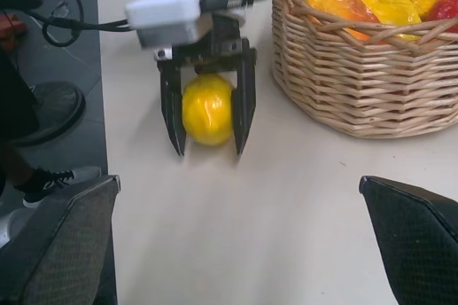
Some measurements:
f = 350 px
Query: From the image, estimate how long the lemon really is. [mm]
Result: About 59 millimeters.
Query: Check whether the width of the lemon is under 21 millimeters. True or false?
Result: False.
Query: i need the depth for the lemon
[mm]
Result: About 270 millimeters.
